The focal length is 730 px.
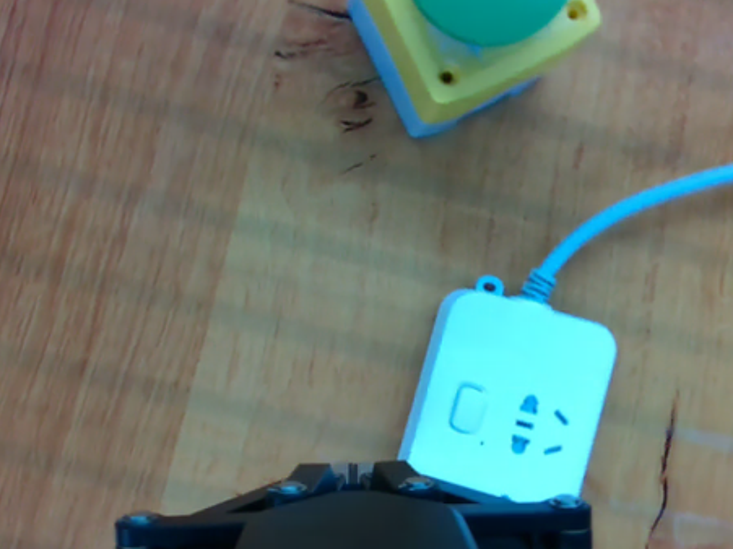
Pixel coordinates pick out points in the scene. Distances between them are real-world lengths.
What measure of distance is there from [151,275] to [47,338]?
51mm

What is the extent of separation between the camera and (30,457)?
31.3 cm

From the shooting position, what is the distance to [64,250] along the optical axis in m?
0.32

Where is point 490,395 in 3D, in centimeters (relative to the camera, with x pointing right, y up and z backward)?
(5.1, -5.0, -30.1)

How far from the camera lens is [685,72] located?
345 millimetres

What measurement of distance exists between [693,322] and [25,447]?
0.30 meters

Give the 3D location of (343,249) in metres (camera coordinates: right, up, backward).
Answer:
(-0.010, 0.011, -0.329)

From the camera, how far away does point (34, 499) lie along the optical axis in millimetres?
313

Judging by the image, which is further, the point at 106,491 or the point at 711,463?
the point at 711,463

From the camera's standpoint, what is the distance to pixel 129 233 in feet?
1.05

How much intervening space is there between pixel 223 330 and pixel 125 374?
0.05 metres

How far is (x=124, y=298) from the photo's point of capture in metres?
0.32

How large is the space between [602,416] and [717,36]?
0.607 ft

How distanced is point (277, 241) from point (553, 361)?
0.13 meters

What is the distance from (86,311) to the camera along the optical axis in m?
0.32

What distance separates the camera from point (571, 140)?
0.34m

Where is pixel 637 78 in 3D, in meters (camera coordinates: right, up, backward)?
(0.125, 0.090, -0.343)

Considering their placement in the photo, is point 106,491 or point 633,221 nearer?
point 106,491

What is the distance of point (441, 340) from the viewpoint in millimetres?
302

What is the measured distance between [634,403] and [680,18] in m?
0.18

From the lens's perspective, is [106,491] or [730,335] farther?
[730,335]
